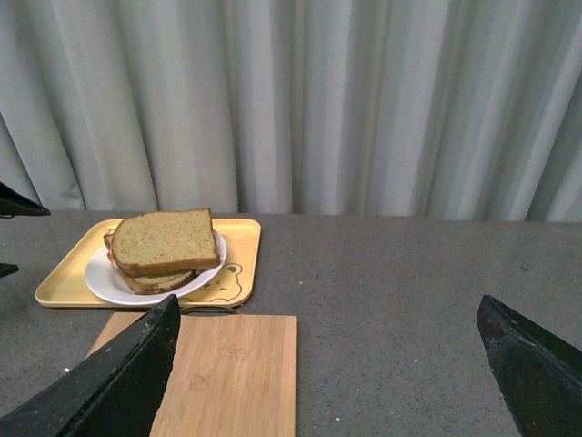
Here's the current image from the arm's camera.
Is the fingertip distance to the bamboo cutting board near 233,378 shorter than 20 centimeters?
nope
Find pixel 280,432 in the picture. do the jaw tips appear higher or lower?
higher
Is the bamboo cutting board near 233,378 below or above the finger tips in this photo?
below
